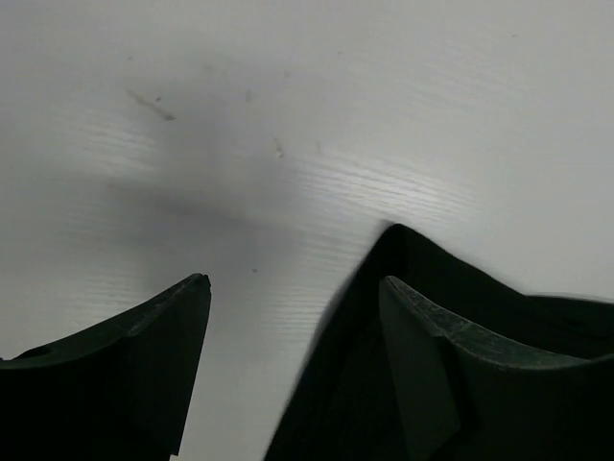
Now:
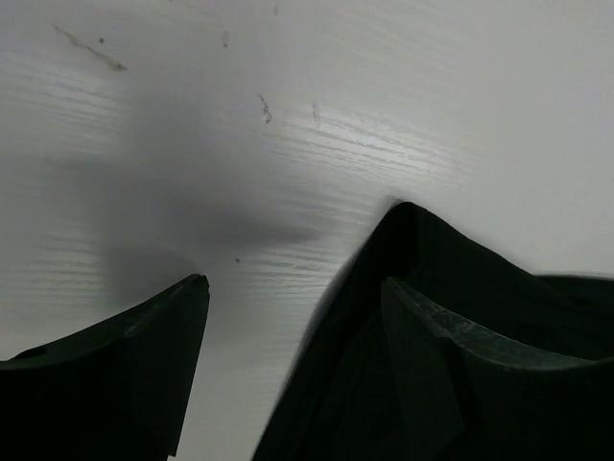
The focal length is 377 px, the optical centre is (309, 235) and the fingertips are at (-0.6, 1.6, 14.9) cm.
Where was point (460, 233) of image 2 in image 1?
[446, 252]
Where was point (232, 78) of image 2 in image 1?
[250, 124]
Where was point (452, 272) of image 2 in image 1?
[444, 287]
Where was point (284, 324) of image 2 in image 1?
[293, 330]
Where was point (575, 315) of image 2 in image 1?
[568, 334]
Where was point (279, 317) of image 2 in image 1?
[288, 324]
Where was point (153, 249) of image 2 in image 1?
[179, 260]
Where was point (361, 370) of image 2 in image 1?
[363, 377]
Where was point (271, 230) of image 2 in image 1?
[280, 244]
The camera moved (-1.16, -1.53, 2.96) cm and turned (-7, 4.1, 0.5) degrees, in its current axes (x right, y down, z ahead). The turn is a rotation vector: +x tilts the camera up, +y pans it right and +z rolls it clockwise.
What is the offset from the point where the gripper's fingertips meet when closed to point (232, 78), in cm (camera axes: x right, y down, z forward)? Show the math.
Same point in image 1: (250, 124)
Lens distortion: small, but the point shifts too little to triangulate reliably
Depth by eye ≈ 13.0 cm
Right of the camera = (x − centre x) × depth / focal length = (232 − 309) × 13.0 / 377 = -2.7 cm
Down from the camera = (y − centre y) × depth / focal length = (78 − 235) × 13.0 / 377 = -5.4 cm
From the fingertips = (right, down, depth) − fingertips = (-2.7, -5.4, 13.0) − (-0.6, 1.6, 14.9) = (-2.1, -7.0, -1.9) cm
Is that point where the fingertips would close? no
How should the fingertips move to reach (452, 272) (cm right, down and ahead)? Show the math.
Same point in image 1: (444, 287)
Lens distortion: small
With the camera's turn undone = (444, 287) rotated by (7, -4.1, -0.5) degrees = (413, 239)
Shift in x = 413 − 452 = -39 px
Pixels from centre = 413 − 309 = 104 px
Depth = (focal length × move right − pixels from centre × move ahead) / shift = (377 × (-1.16) − 104 × 2.96) / (-39) = (-437.32 − 307.84) / (-39) = -745.16 / (-39) = 19.1 cm
Right of the camera = (x − centre x) × depth / focal length = (452 − 309) × 19.1 / 377 = 7.2 cm
Down from the camera = (y − centre y) × depth / focal length = (272 − 235) × 19.1 / 377 = 1.9 cm
From the fingertips = (right, down, depth) − fingertips = (7.2, 1.9, 19.1) − (-0.6, 1.6, 14.9) = (7.8, 0.3, 4.2) cm
Is that point where the fingertips would close? no
